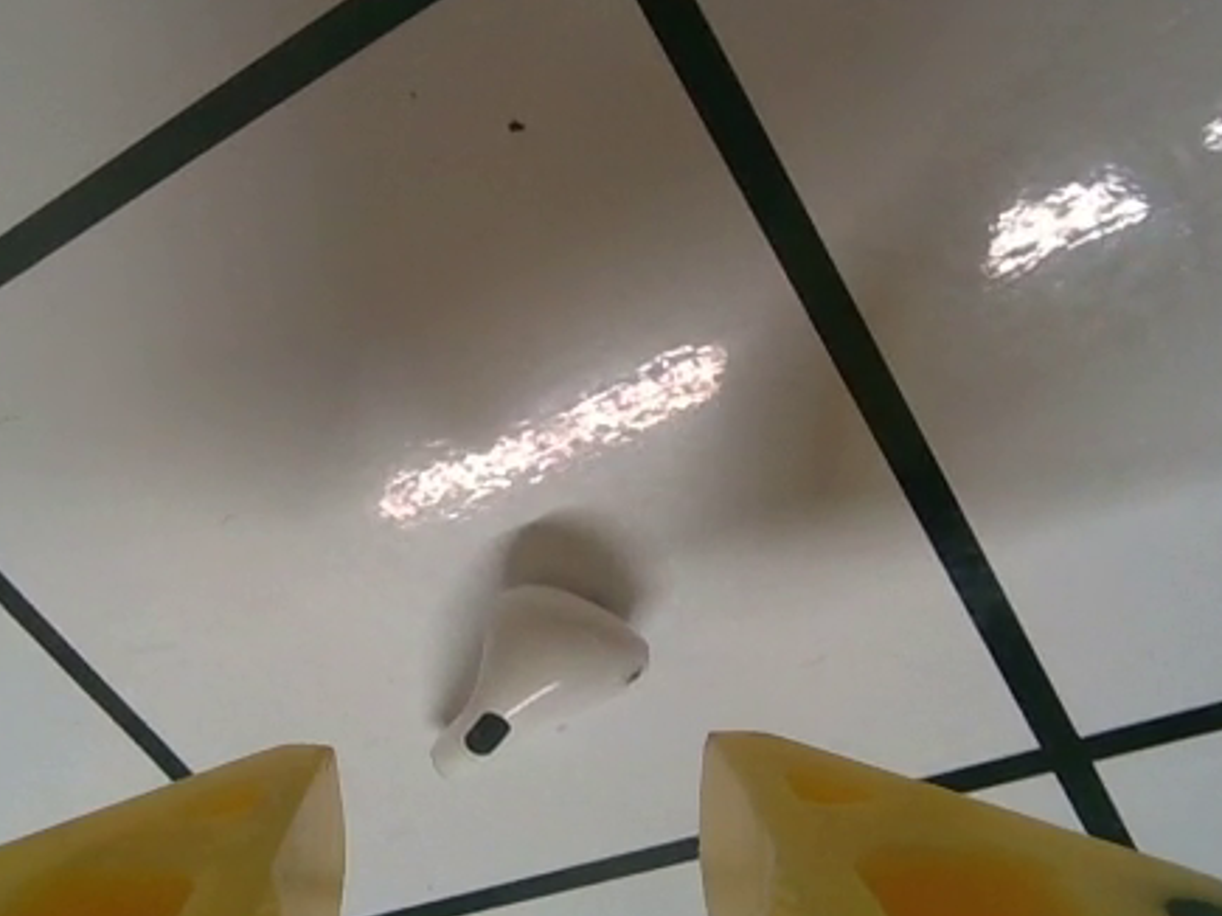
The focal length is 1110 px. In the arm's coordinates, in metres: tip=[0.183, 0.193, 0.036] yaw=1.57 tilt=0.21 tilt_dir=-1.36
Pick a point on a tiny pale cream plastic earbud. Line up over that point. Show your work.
Tiny pale cream plastic earbud: pixel (537, 675)
Where the gripper would land: (555, 649)
Gap right in the picture ≈ -0.002 m
Gap up in the picture ≈ -0.003 m
Picture right, in the arm's axes = (cos(yaw), sin(yaw)) = (cos(1.57), sin(1.57)) = (0.001, 1.000)
Picture up, in the arm's axes = (-sin(yaw), cos(yaw)) = (-1.000, 0.001)
Move = gap right * picture right + gap up * picture up = -0.002 * (0.001, 1.000) + (-0.003) * (-1.000, 0.001) = (0.003, -0.002) m
Target = tip + move = (0.183, 0.193) + (0.003, -0.002) = (0.186, 0.191) m
Length of the move = sqrt(0.003^2 + (-0.002)^2) = 0.004 m
Lined up already (within 0.02 m)? 0.004 < 0.02, so yes
